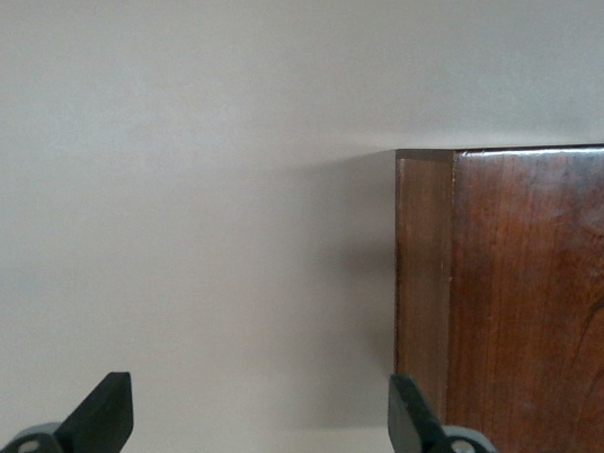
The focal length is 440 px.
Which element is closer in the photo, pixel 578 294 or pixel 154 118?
pixel 578 294

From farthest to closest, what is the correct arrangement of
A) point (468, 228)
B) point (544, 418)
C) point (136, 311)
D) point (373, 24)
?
point (136, 311) → point (373, 24) → point (544, 418) → point (468, 228)

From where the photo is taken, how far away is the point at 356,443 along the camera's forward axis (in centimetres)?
65.6

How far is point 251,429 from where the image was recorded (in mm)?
649

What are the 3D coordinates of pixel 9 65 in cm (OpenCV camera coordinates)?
(-37.9, -20.8, 55.1)

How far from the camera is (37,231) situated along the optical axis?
58.9cm

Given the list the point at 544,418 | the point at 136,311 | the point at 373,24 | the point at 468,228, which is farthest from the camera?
the point at 136,311

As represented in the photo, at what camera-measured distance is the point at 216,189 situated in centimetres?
58.6

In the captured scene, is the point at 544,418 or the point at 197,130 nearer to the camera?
the point at 544,418

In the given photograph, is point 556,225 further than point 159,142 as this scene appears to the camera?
No

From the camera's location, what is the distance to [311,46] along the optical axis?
557 mm

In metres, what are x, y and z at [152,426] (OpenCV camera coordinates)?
(-0.225, 0.302, 0.644)

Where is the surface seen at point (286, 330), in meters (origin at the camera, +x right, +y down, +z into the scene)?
(-0.022, 0.149, 0.622)

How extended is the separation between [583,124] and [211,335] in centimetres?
57.8

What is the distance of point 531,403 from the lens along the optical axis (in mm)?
416

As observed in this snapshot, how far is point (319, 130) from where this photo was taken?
0.575 metres

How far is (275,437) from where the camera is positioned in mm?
652

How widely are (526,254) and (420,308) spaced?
0.137 metres

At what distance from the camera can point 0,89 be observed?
0.556m

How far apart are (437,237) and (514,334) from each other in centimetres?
11.1

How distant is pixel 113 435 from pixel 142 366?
54.3 centimetres

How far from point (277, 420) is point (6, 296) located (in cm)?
43.3

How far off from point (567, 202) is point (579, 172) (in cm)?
2.6
